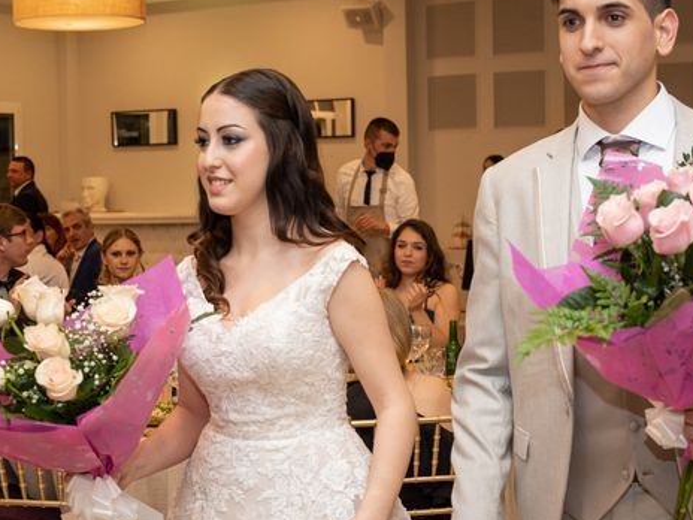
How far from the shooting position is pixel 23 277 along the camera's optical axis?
6.58 meters

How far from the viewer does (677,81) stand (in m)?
12.6

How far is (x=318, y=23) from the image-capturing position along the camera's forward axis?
14222 mm

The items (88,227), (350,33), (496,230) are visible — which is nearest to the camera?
(496,230)

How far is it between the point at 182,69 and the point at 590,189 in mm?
13386

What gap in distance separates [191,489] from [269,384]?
29cm

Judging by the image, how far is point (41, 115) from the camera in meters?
15.7

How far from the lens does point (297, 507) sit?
2603 millimetres

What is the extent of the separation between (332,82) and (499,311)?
39.4 feet

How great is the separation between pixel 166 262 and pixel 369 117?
38.3ft

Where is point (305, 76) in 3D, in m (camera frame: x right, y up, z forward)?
(-0.46, 2.06, 14.35)

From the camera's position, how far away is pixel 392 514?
257cm

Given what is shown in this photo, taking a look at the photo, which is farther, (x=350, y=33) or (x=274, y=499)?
(x=350, y=33)

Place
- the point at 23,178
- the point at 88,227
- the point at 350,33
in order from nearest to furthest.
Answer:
the point at 88,227 → the point at 23,178 → the point at 350,33

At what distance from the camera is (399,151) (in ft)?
44.2

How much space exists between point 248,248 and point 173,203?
1276 centimetres

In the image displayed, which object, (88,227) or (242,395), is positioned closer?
(242,395)

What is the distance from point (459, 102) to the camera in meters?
13.6

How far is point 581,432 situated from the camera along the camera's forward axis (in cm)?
220

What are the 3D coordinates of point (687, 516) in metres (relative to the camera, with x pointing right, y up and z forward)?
(0.56, -0.42, 2.10)

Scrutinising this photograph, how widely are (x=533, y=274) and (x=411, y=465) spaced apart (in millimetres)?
1810

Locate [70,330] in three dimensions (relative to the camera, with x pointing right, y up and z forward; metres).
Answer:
(-0.49, -0.13, 2.29)
